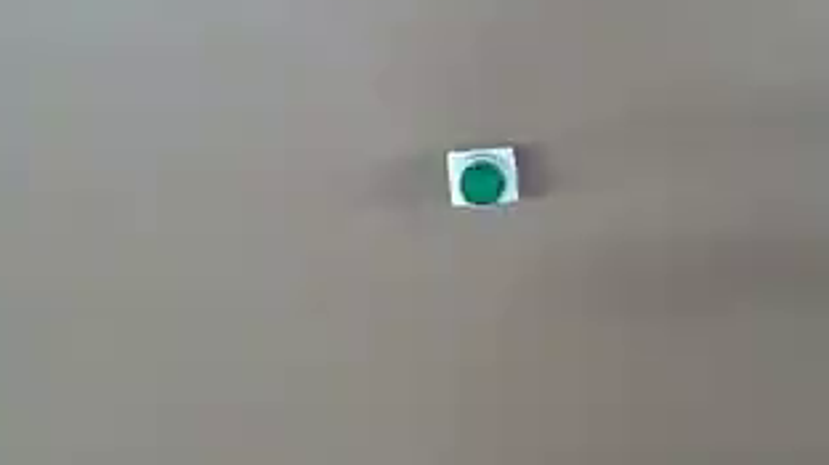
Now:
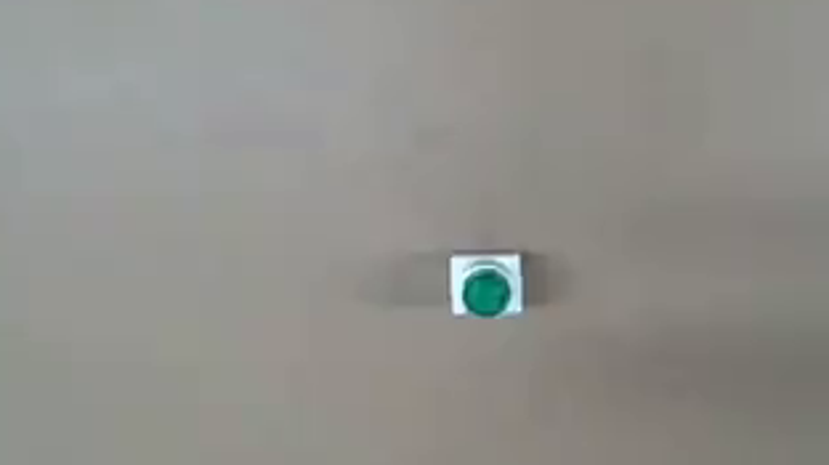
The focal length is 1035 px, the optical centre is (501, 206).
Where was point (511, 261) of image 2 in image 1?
[505, 153]
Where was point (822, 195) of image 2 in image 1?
[802, 72]
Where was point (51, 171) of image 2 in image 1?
[57, 97]
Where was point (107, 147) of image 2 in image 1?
[109, 70]
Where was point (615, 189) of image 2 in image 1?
[601, 79]
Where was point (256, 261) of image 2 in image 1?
[261, 171]
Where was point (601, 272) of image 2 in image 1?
[593, 160]
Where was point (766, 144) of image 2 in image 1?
[745, 26]
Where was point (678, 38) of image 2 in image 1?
out of view
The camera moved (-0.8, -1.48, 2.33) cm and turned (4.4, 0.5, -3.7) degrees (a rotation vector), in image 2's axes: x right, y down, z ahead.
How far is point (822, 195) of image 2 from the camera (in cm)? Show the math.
Same point in image 1: (802, 72)
Lens distortion: small
Corrected for the turn = (802, 72) rotated by (-4.4, -0.5, 3.7) degrees = (796, 172)
Parallax in x = 796 − 822 = -26 px
Pixels from centre = 796 − 501 = 295 px
Depth = (focal length × move right − pixels from centre × move ahead) ÷ parallax = (1035 × (-0.8) − 295 × 2.33) ÷ (-26) = (-828 − 687.35) ÷ (-26) = -1515.35 ÷ (-26) = 58.3 cm
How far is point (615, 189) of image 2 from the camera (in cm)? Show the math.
Same point in image 1: (601, 79)
Lens distortion: small
Corrected for the turn = (601, 79) rotated by (-4.4, -0.5, 3.7) degrees = (597, 165)
Parallax in y = 165 − 189 = -24 px
Pixels from centre = 165 − 206 = -41 px
Depth = (focal length × move down − pixels from centre × move ahead) ÷ parallax = (1035 × (-1.48) − (-41) × 2.33) ÷ (-24) = (-1531.8 − (-95.53)) ÷ (-24) = -1436.27 ÷ (-24) = 59.8 cm
